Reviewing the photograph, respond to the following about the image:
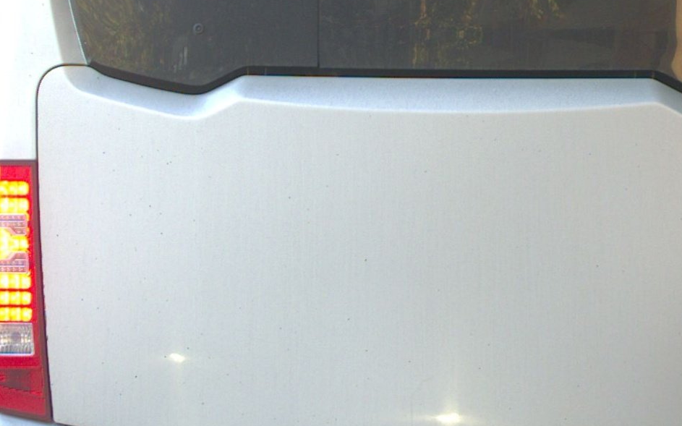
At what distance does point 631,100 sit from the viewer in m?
6.46

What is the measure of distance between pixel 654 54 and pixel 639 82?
3.3 inches

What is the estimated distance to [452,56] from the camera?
647 cm

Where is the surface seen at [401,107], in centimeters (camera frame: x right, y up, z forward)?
(16, 27, 646)

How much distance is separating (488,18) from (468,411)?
1.02 metres

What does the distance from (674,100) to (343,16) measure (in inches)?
35.9

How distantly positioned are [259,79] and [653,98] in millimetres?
1024

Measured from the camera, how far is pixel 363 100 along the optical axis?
255 inches

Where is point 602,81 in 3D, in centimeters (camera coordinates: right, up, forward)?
(69, 34, 650)

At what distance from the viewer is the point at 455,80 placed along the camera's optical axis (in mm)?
6449

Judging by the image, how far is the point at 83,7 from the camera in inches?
257

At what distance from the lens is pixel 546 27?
6.54m

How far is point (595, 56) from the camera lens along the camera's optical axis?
647cm

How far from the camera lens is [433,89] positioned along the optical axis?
254 inches

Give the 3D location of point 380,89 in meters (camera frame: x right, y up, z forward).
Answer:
(0.10, 0.32, 6.47)

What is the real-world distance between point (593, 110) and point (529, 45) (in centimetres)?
24

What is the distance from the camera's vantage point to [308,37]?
646 cm

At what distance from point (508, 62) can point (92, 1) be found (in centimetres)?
110
